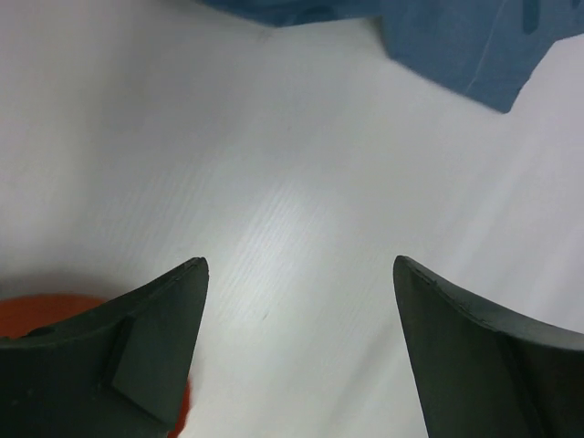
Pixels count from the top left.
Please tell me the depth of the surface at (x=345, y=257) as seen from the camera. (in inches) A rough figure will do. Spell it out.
Eleven inches.
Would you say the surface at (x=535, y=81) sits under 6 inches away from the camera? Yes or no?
No.
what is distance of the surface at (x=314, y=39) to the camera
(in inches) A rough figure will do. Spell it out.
Nine inches.
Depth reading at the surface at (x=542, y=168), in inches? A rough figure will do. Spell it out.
Thirteen inches.
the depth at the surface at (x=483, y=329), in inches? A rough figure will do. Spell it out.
Three inches.
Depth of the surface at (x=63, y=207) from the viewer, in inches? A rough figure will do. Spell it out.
Eight inches.
